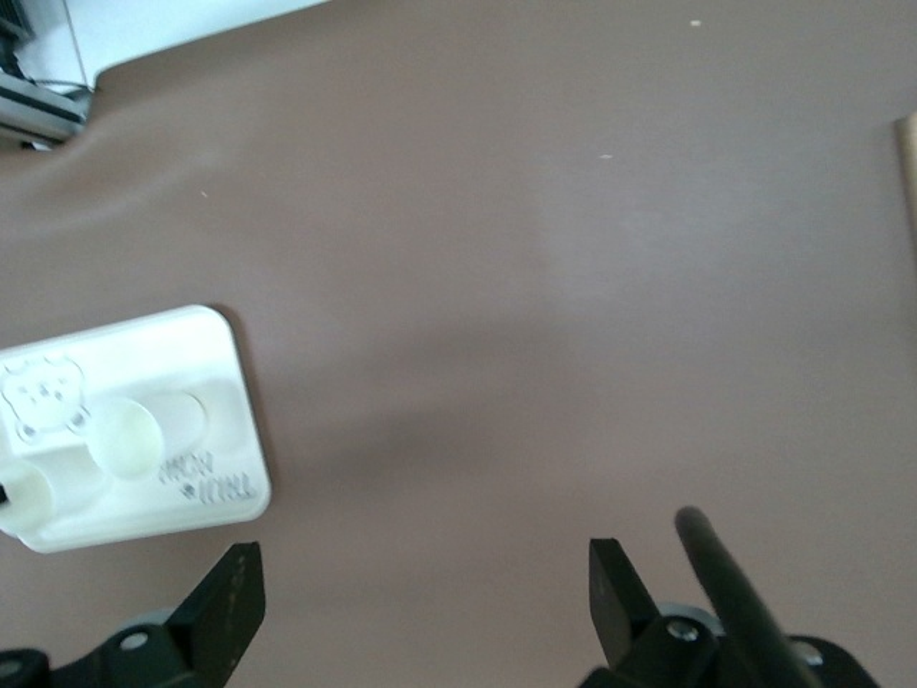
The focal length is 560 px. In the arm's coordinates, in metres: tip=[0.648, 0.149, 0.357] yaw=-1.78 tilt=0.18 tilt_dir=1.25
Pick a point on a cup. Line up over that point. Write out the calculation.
Cup: pixel (132, 436)
Going straight down, the gripper lands at: (514, 373)
Offset right in the picture ≈ -0.344 m
Offset up in the picture ≈ -0.052 m
Picture right, in the arm's axes = (cos(yaw), sin(yaw)) = (cos(-1.78), sin(-1.78)) = (-0.208, -0.978)
Picture up, in the arm's axes = (-sin(yaw), cos(yaw)) = (0.978, -0.208)
Move = offset right × picture right + offset up × picture up = -0.344 × (-0.208, -0.978) + (-0.052) × (0.978, -0.208) = (0.021, 0.347) m
Goal = tip + move = (0.648, 0.149) + (0.021, 0.347) = (0.669, 0.496) m
Distance to move = √(0.021² + 0.347²) = 0.348 m
Lined up already (within 0.02 m)? 0.348 ≥ 0.02, so no
